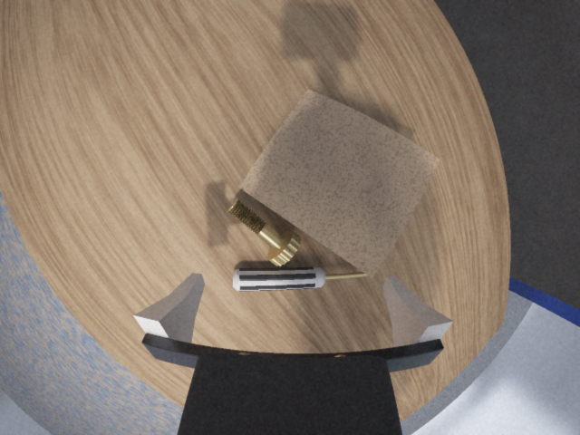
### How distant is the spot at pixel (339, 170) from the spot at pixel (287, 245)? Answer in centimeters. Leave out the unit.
6

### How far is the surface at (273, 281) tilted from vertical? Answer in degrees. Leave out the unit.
79

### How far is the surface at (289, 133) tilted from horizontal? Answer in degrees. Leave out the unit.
32

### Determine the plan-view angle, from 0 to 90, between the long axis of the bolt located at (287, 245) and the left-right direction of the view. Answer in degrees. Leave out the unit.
43

